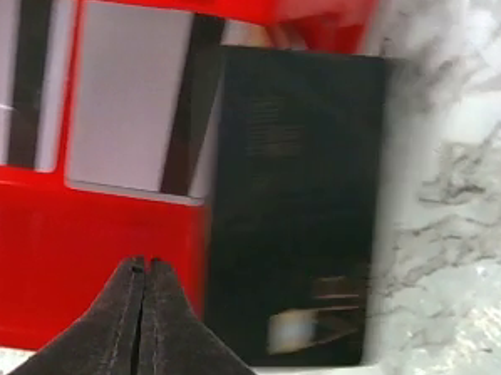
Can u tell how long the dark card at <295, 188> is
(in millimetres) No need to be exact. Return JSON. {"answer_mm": 88}
